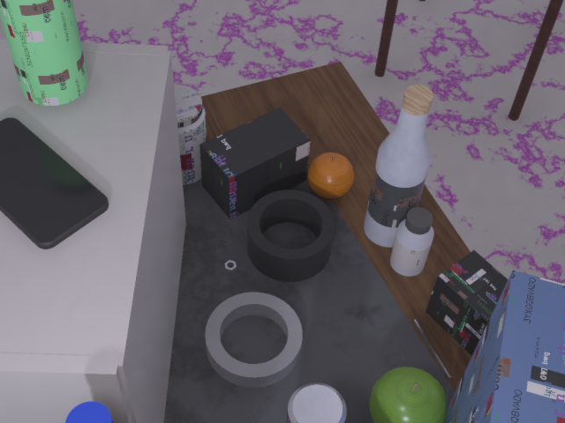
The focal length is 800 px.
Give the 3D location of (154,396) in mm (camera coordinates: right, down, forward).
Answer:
(-122, 176, 760)

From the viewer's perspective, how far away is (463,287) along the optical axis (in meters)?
0.870

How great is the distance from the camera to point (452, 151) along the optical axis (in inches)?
80.35

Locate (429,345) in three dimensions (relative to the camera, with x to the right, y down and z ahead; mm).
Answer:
(167, 152, 908)

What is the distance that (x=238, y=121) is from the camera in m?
1.123

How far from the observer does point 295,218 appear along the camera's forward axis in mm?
1004

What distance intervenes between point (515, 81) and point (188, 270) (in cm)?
152.9

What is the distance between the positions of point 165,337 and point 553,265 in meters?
1.246

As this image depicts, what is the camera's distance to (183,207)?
96.3cm

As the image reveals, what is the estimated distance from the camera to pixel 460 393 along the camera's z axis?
75.8cm

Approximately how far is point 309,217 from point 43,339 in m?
0.464

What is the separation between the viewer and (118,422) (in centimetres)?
63.3

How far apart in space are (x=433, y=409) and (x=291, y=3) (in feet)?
5.932

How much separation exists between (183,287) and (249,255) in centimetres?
9.0

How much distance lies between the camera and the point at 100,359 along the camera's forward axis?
0.575 metres

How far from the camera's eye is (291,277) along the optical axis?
37.33 inches

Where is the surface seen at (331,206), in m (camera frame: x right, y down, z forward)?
(0.063, -0.006, 1.032)
